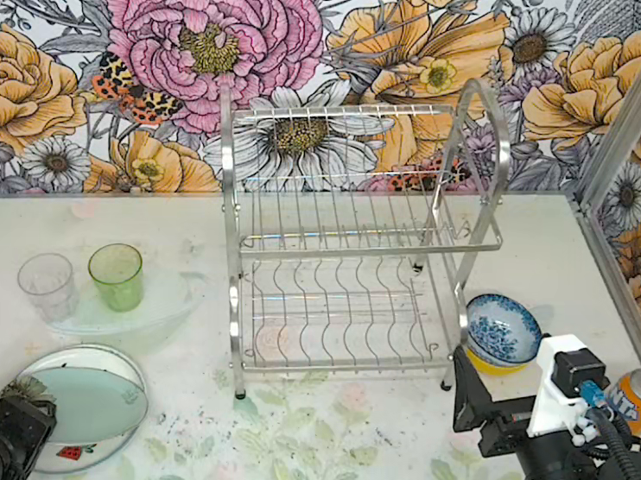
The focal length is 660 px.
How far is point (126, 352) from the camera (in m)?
1.005
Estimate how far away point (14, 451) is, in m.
0.727
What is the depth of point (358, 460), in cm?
91.5
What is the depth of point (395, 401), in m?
0.985
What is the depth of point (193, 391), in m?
0.981
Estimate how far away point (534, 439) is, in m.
0.580
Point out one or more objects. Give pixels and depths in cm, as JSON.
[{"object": "blue white porcelain bowl", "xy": [499, 329], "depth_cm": 100.6}]
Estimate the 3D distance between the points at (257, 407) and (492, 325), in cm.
38.3
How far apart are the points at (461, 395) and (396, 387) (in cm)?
35.1
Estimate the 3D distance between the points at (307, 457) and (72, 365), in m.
0.373
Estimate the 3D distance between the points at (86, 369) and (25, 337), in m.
0.129
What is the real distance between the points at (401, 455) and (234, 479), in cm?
23.5
